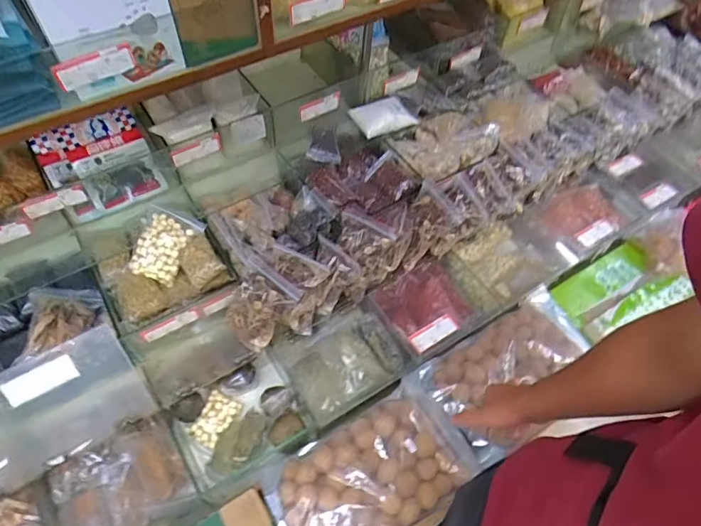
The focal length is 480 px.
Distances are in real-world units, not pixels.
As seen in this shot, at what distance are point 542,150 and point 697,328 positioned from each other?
0.649m

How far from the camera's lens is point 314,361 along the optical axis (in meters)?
0.877

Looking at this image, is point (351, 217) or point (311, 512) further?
point (351, 217)

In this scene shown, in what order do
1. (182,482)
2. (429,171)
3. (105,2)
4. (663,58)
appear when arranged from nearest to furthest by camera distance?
(105,2), (182,482), (429,171), (663,58)

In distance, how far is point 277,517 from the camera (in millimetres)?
720

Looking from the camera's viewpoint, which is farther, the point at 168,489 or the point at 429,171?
the point at 429,171

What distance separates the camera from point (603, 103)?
107.1cm

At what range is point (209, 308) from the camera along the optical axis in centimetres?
82.2

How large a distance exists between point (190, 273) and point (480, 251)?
595 mm

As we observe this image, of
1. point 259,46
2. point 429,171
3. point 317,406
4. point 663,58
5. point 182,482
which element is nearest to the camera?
point 259,46

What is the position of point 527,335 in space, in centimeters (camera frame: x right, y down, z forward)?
(32.4, 13.2, 88.8)

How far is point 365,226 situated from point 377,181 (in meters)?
0.193

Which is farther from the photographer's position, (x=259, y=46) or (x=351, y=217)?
(x=351, y=217)

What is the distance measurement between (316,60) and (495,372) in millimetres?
799

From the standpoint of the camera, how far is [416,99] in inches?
40.59

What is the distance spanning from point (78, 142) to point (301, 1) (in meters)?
0.457

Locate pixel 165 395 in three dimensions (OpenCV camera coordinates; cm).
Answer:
(-32.2, 23.1, 84.3)

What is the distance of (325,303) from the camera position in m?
0.861

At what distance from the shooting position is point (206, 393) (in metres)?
0.886

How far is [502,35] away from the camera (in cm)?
115.7

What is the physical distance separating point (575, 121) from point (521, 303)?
0.434 meters

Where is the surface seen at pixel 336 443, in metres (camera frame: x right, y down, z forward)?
(-0.023, 0.296, 0.791)

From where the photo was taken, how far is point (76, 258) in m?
0.852
